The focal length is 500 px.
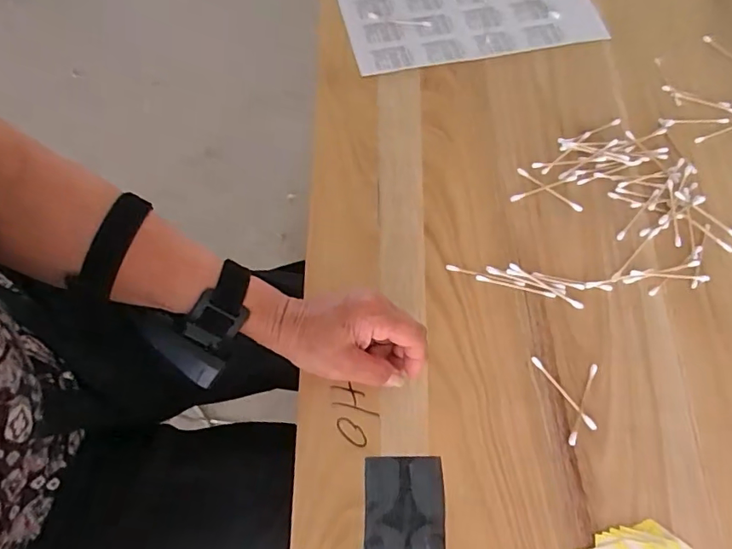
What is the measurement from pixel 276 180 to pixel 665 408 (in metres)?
0.86

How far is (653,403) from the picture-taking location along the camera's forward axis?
415mm

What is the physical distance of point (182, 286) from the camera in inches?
13.81

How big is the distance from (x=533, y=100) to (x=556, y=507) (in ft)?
1.26

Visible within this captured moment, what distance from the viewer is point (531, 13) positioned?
0.57m

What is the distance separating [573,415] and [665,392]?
8.6 centimetres

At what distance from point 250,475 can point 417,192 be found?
0.29m

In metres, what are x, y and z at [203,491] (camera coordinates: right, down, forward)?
(-0.129, 0.172, 0.396)

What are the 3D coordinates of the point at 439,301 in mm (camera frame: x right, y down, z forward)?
(65, 24, 445)

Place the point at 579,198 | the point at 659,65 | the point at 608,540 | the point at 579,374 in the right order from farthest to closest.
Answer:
the point at 659,65 > the point at 579,198 > the point at 579,374 > the point at 608,540

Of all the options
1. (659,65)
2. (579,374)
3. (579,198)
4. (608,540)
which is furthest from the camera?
(659,65)

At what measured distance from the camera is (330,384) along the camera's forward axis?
404mm

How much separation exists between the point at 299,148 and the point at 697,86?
2.368ft

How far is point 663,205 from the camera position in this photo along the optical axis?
18.72 inches

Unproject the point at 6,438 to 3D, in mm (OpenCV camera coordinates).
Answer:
(-181, 83, 251)

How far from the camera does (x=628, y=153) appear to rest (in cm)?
49.5

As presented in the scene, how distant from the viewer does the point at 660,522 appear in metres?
0.38

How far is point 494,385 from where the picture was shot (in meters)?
0.42

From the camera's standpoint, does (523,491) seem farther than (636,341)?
No

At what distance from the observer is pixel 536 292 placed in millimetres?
443

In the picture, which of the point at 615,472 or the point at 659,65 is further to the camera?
the point at 659,65

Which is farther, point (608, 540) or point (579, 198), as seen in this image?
point (579, 198)

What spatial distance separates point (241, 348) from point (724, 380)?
1.369 feet
